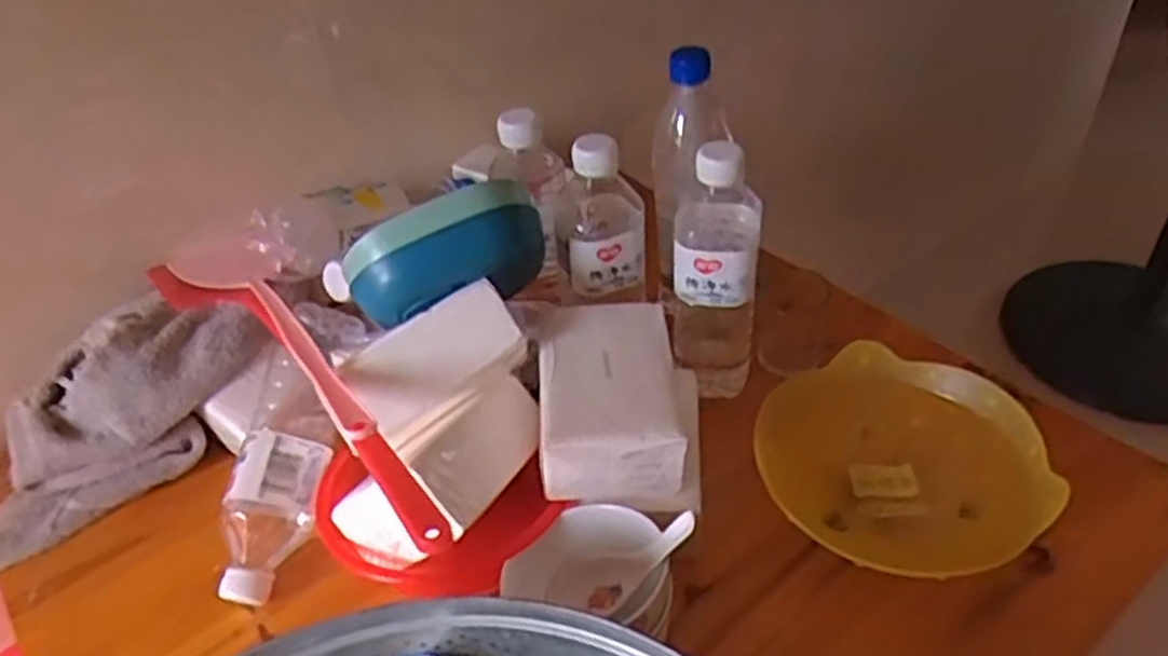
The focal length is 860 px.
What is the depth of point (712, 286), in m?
0.61
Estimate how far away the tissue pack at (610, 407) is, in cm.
57.7
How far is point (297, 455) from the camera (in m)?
0.58
